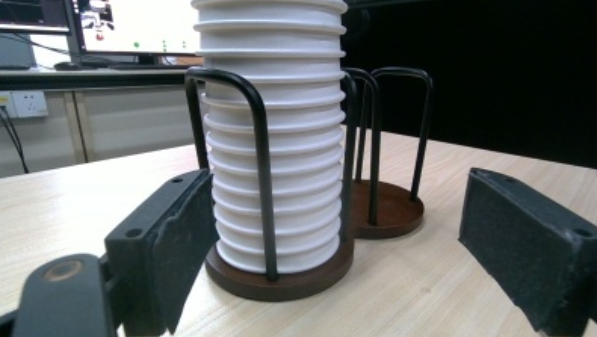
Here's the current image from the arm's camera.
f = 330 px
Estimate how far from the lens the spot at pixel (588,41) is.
Maybe 80.7 cm.
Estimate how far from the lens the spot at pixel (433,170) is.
Maybe 42.7 cm.
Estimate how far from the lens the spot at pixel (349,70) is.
Maybe 23.2 cm.
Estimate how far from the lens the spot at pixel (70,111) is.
Maybe 127.1 cm.
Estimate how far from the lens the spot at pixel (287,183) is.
Maybe 18.3 cm.
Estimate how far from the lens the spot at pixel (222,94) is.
Maybe 17.3 cm.
